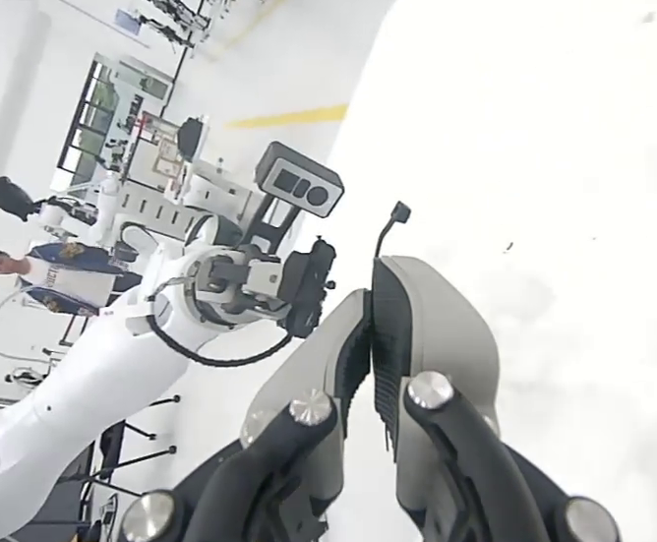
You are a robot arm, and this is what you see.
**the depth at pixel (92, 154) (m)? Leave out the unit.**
5.84

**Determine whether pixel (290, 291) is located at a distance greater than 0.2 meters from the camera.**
Yes

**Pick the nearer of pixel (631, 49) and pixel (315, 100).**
pixel (631, 49)

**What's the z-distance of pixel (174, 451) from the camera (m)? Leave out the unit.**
3.19

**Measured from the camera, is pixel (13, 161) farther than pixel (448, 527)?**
Yes

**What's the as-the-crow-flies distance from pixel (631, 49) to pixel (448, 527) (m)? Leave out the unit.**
0.41

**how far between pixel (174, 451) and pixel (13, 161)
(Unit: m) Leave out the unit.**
4.81

